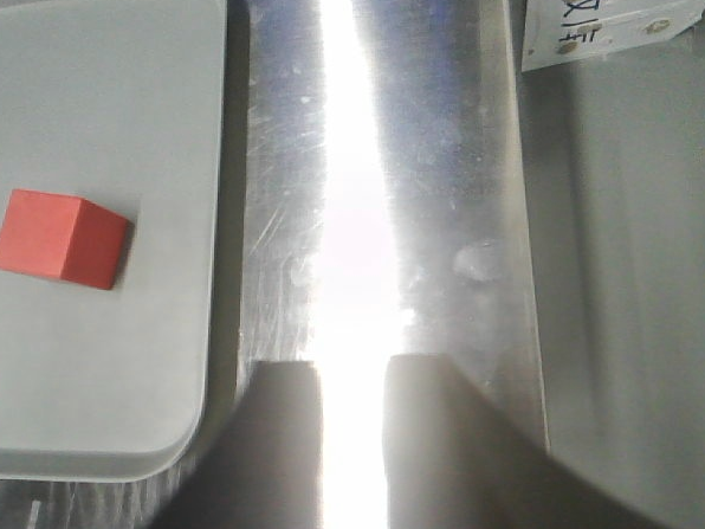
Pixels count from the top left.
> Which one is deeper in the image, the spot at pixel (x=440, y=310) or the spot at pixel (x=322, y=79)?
spot at pixel (x=322, y=79)
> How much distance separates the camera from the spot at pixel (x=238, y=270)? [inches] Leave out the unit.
11.0
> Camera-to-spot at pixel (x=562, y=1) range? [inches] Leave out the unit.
34.7
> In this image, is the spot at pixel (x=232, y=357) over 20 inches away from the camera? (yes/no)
No
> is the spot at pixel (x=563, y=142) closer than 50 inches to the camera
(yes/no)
Yes
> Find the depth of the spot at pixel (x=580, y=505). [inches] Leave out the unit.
2.8
